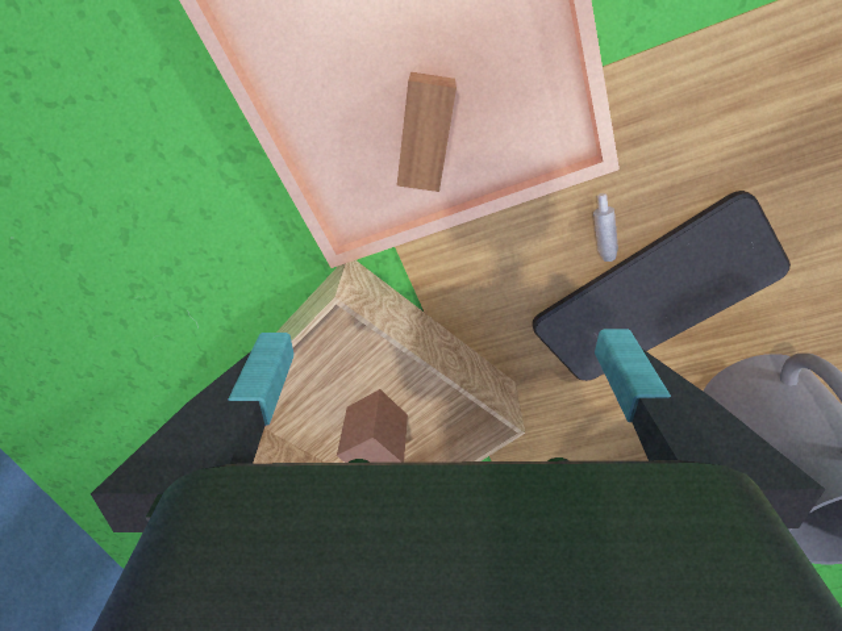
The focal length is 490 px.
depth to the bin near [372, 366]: 37.5 centimeters
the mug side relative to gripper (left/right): Right
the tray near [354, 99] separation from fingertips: 17.7 centimeters
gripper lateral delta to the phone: Right 15.4 centimeters
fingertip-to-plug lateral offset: Right 10.4 centimeters
